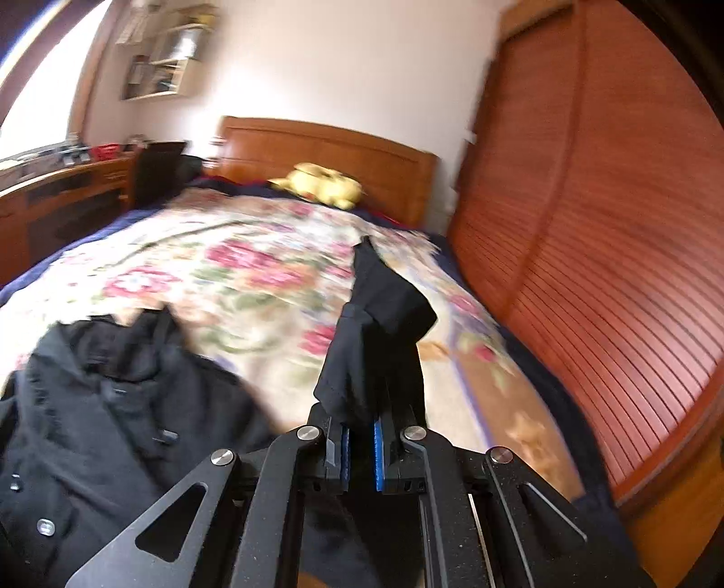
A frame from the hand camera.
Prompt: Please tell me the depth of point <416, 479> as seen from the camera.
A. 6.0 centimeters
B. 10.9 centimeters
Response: A. 6.0 centimeters

